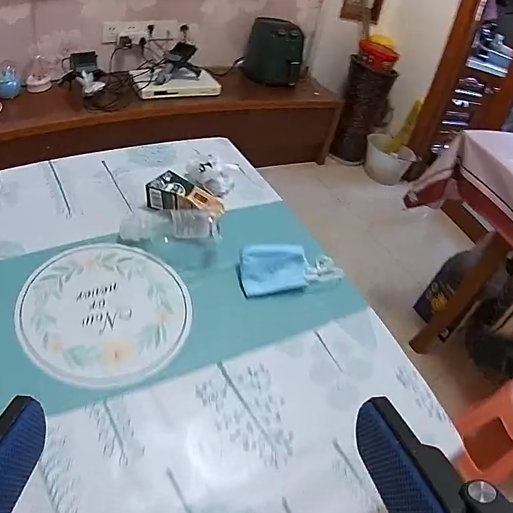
How wide is the blue face mask at (267, 267) where the fingers would close on it? Roughly is fine. Write numbers in words.
Six centimetres
